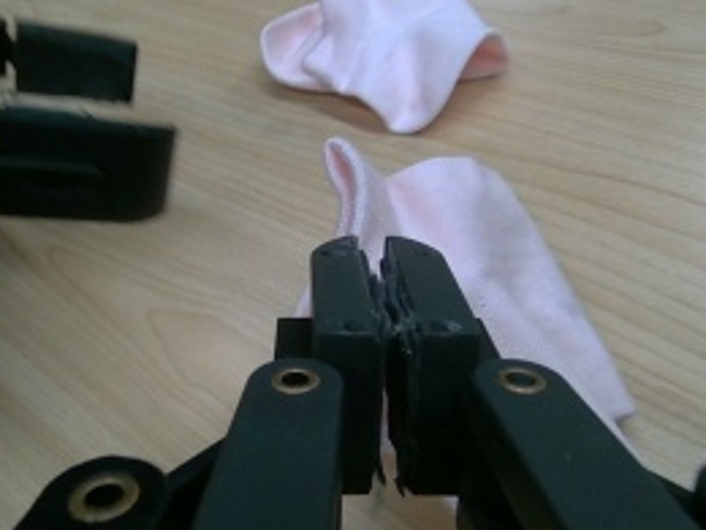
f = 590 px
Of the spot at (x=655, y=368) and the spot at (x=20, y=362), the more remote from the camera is the spot at (x=20, y=362).
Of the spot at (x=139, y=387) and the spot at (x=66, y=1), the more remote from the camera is the spot at (x=66, y=1).
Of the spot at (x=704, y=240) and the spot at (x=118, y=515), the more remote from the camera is the spot at (x=704, y=240).
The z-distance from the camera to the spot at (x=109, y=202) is 13.0 centimeters.
